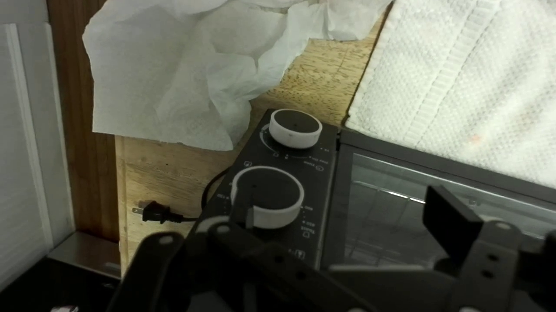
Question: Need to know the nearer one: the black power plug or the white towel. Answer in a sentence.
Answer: Looking at the black power plug and the white towel, the camera sits closer to the white towel.

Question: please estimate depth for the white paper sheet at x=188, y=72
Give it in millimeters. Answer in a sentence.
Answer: The white paper sheet at x=188, y=72 has a depth from the camera of 317mm.

